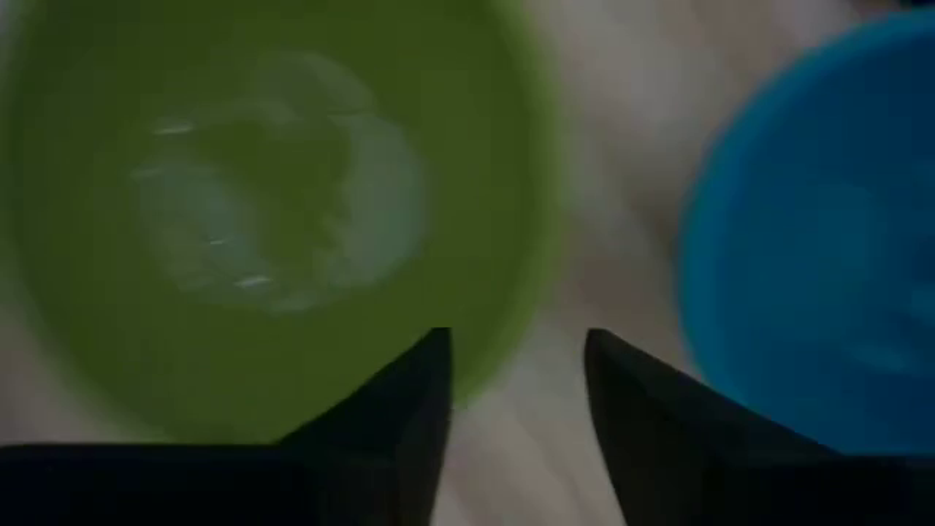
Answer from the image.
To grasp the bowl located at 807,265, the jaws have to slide right.
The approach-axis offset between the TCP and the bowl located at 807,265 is 8.6 centimeters.
